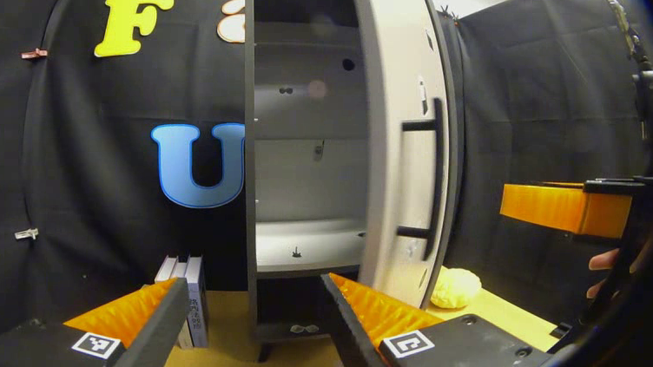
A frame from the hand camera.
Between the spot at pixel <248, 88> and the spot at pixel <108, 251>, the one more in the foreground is the spot at pixel <248, 88>.
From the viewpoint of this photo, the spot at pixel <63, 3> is 0.447 m away.
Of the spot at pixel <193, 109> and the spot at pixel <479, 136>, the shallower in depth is the spot at pixel <193, 109>.
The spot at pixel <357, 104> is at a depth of 0.748 m.
